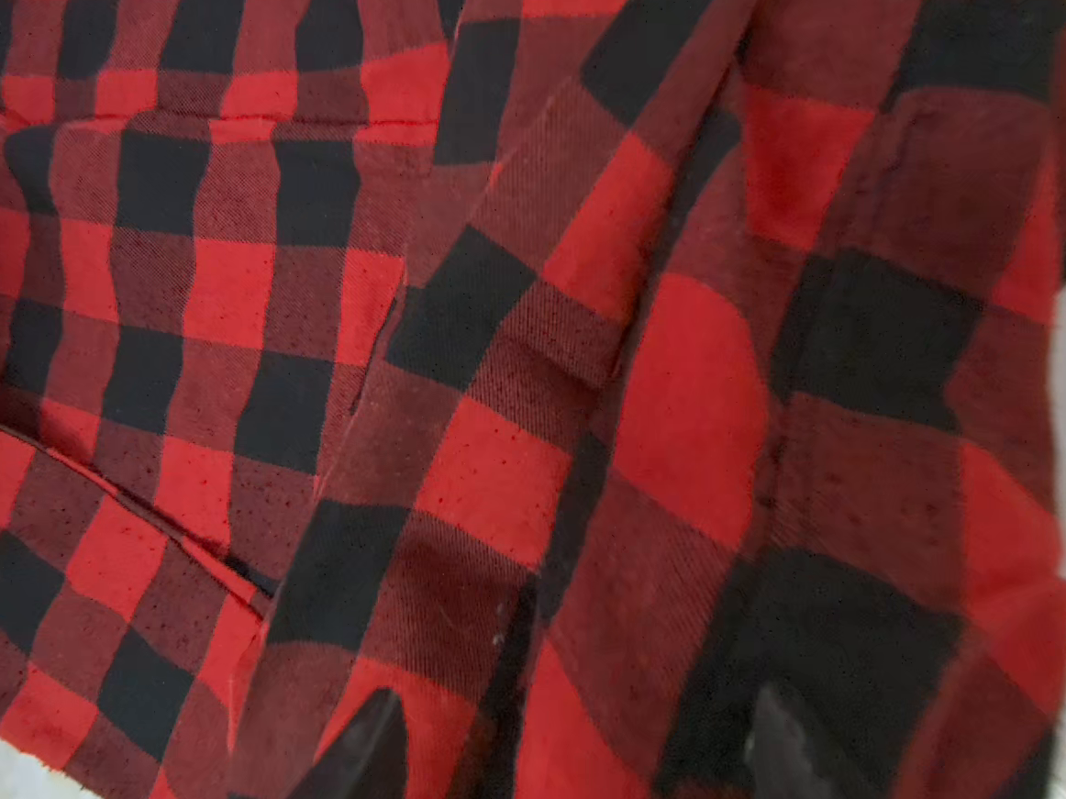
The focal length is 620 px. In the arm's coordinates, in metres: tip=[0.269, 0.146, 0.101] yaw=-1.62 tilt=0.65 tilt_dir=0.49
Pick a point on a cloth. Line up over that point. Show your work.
Cloth: at (684, 88)
Going straight down, the gripper lands at: (681, 581)
Gap right in the picture ≈ 0.011 m
Gap up in the picture ≈ 0.116 m
Picture right, in the arm's axes = (cos(yaw), sin(yaw)) = (cos(-1.62), sin(-1.62)) = (-0.049, -0.999)
Picture up, in the arm's axes = (-sin(yaw), cos(yaw)) = (0.999, -0.049)
Move = gap right * picture right + gap up * picture up = 0.011 * (-0.049, -0.999) + 0.116 * (0.999, -0.049) = (0.115, -0.017) m
New position = tip + move = (0.269, 0.146) + (0.115, -0.017) = (0.384, 0.129) m
Distance to move = sqrt(0.115^2 + (-0.017)^2) = 0.116 m
Lined up to begin with (within 0.02 m)? 0.116 >= 0.02, so no
